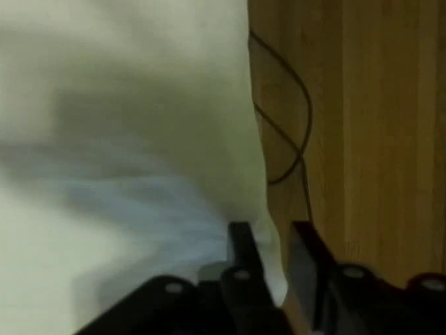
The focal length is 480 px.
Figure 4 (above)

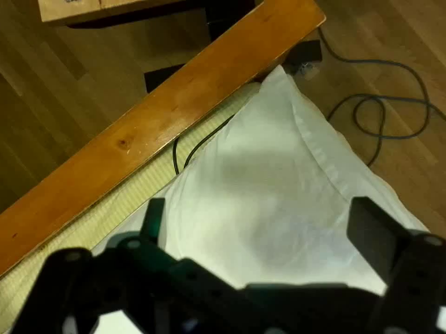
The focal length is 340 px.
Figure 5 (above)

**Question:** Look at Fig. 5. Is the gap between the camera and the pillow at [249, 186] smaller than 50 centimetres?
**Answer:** yes

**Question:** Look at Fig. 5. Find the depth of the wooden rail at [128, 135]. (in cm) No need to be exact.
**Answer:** ~44 centimetres

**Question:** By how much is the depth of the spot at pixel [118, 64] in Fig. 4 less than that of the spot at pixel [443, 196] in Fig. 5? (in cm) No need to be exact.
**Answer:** 126 centimetres

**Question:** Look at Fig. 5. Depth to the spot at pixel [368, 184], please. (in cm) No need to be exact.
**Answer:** ~42 centimetres

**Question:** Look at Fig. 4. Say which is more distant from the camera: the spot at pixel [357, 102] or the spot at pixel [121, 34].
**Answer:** the spot at pixel [357, 102]

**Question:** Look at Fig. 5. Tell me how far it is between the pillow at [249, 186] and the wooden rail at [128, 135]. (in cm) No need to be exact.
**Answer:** ~17 centimetres

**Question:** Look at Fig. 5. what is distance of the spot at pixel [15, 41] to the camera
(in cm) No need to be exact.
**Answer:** ~147 centimetres

